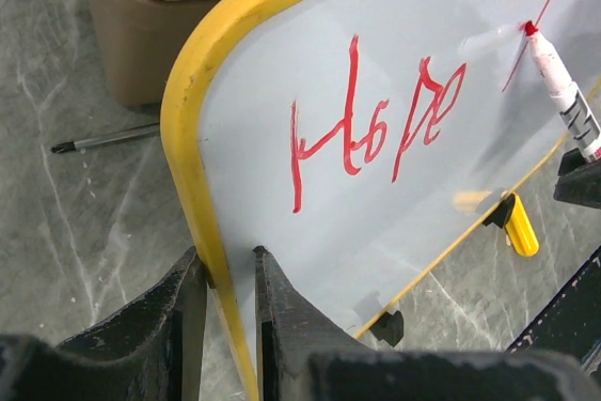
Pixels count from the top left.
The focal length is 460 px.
After exchanging the two side halves of this picture, would the left half contain the marker at 584,128?

yes

With image x growing to the right, if the target is the marker at 584,128 and the gripper is at the word at 437,112, is the error (target x minus gripper x) negative or positive?

positive

